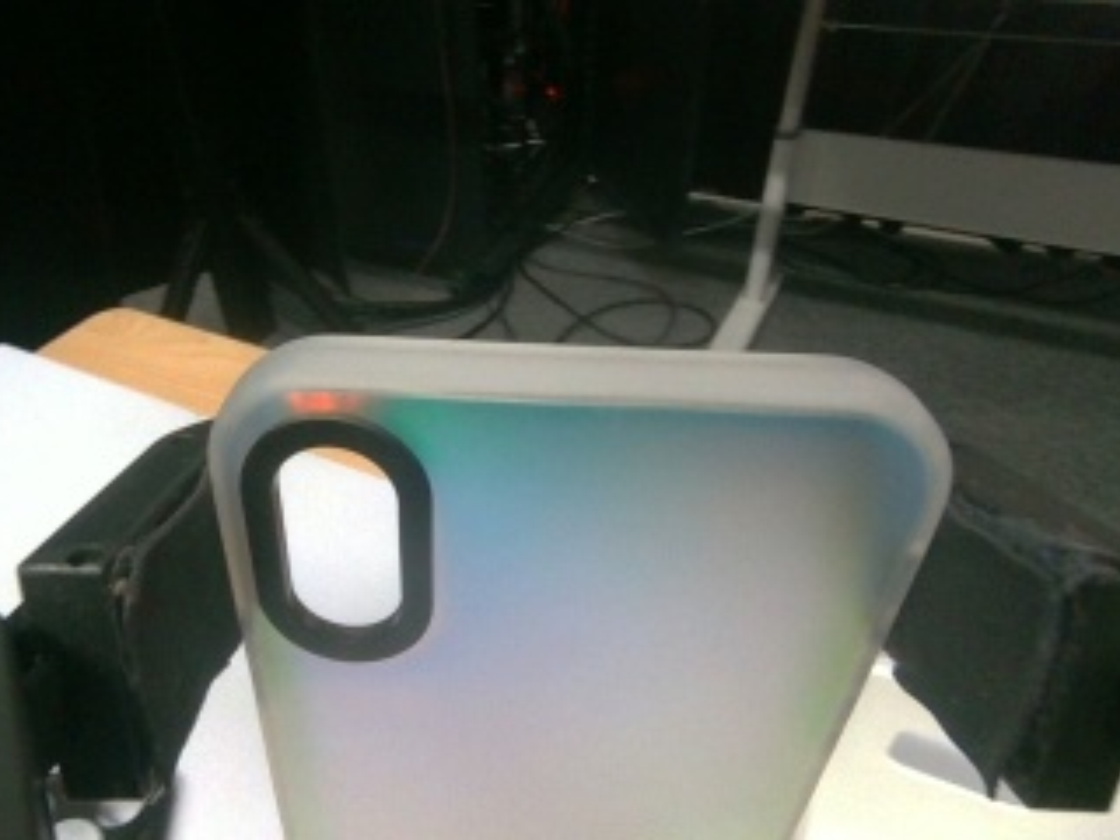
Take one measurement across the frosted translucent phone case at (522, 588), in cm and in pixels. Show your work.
True size ≈ 6.6 cm
Endpoints: (232, 588), (908, 588)
Apparent size = 908 - 232 = 676 px
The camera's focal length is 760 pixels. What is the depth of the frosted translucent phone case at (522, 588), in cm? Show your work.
Depth = focal length * true size / apparent size = 760 * 6.6 / 676 = 7.4 cm
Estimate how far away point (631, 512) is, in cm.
7.0
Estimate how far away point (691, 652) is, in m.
0.077
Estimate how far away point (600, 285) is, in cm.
175.9
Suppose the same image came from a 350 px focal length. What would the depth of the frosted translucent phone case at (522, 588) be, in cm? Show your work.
Depth = focal length * true size / apparent size = 350 * 6.6 / 676 = 3.4 cm
